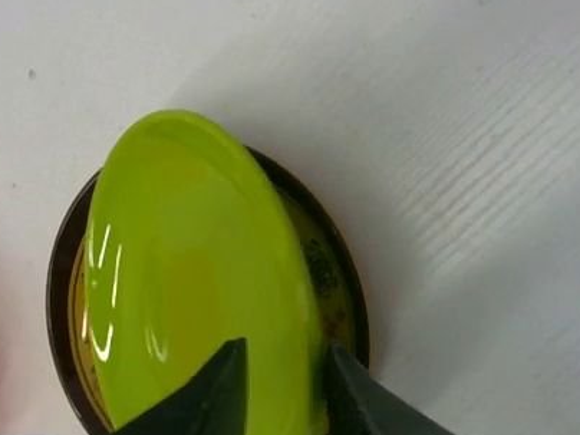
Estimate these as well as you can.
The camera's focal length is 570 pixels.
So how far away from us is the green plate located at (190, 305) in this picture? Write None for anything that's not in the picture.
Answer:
0.205 m or so.
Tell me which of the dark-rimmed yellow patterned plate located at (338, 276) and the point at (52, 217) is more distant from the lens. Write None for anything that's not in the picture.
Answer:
The point at (52, 217), by depth.
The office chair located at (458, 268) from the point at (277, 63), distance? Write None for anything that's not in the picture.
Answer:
None
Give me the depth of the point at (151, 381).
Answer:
It's roughly 0.210 m from the lens.
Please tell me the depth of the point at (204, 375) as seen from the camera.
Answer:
It's about 0.117 m away.
